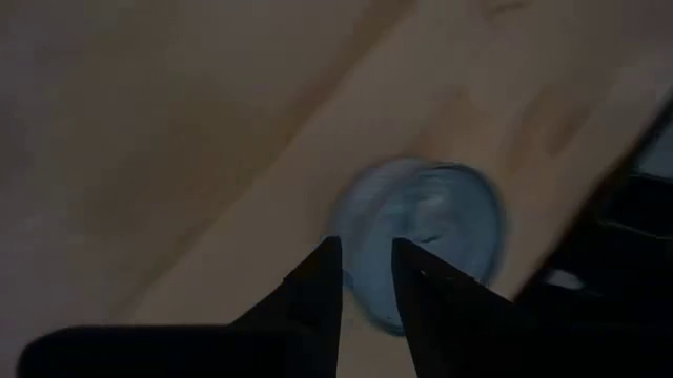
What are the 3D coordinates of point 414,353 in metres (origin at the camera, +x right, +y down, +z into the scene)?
(0.019, 0.040, 0.083)

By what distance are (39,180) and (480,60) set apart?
20.4 centimetres

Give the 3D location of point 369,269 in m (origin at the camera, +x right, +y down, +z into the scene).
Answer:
(0.016, 0.041, 0.178)

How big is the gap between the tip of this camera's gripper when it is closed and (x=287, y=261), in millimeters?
69

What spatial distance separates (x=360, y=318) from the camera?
19.3 centimetres

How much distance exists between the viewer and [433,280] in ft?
0.239

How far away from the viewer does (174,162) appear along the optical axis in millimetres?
136

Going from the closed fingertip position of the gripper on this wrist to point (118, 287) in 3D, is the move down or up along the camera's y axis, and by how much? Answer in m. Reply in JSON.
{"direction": "down", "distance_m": 0.020}

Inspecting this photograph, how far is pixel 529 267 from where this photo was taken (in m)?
0.242

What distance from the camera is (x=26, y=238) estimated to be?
0.123m

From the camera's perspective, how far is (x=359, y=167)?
169 millimetres

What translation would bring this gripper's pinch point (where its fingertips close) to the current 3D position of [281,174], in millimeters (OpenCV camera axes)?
(-36, -27, 45)

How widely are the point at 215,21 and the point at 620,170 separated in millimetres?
283

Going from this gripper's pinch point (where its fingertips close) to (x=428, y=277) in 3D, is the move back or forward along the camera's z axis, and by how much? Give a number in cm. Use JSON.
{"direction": "back", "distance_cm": 3.5}

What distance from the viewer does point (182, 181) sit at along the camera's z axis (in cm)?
13.9

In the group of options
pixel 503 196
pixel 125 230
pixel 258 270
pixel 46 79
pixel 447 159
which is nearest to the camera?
pixel 46 79

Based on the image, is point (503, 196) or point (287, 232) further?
point (503, 196)

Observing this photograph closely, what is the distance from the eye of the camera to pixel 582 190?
243 mm

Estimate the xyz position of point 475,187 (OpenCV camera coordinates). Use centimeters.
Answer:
(7.8, -0.3, 19.4)

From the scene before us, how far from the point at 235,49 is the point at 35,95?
0.069 meters

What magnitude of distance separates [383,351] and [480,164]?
126 millimetres

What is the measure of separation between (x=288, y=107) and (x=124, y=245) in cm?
8.8

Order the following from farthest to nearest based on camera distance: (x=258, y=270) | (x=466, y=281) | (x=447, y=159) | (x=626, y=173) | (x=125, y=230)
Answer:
(x=626, y=173) > (x=447, y=159) > (x=258, y=270) > (x=125, y=230) > (x=466, y=281)

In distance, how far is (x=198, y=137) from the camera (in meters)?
0.137

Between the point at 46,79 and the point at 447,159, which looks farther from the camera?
the point at 447,159

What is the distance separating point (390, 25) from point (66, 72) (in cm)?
13.0
